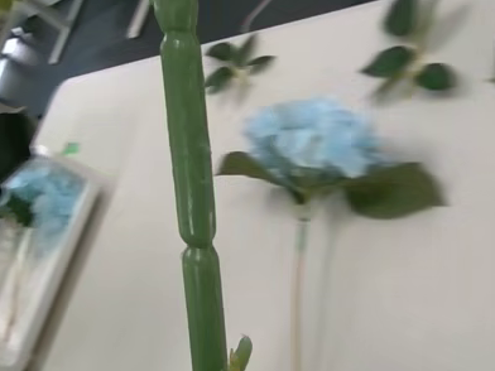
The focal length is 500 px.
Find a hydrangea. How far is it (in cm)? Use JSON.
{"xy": [322, 135], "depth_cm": 42.8}
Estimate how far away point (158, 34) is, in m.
2.555
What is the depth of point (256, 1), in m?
2.024
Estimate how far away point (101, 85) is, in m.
1.020
